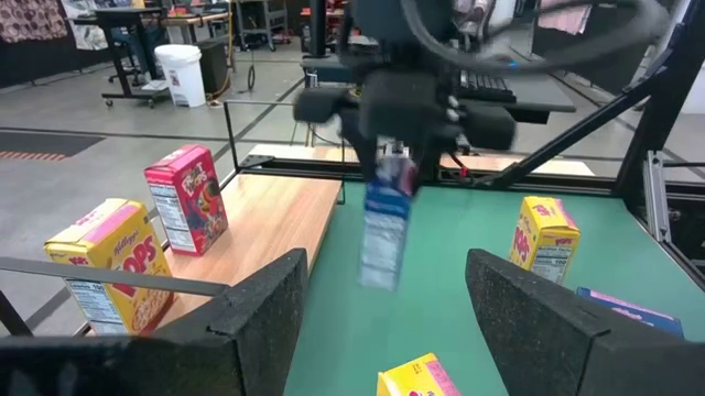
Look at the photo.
Prompt: Could the gripper sweep through the whole left half of the photo and hit the part of the yellow cereal box located at 108,241?
Response: Yes.

Prompt: Someone directly in front of the camera, looking back at it, wants to face the red box located at 182,179. Should they turn left or right?
Response: Right.

